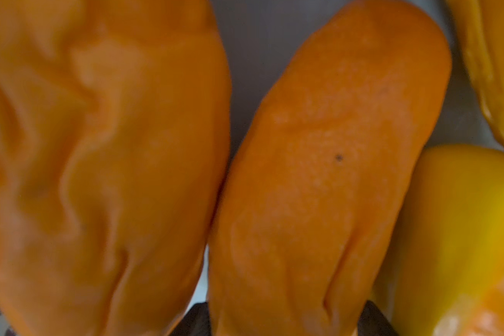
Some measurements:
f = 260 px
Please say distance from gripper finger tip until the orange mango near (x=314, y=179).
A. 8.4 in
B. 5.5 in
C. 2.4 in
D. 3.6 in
C
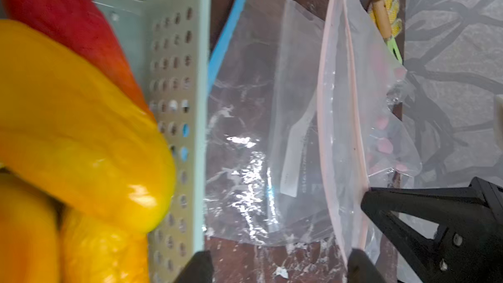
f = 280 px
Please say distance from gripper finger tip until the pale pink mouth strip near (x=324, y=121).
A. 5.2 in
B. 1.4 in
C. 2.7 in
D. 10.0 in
A
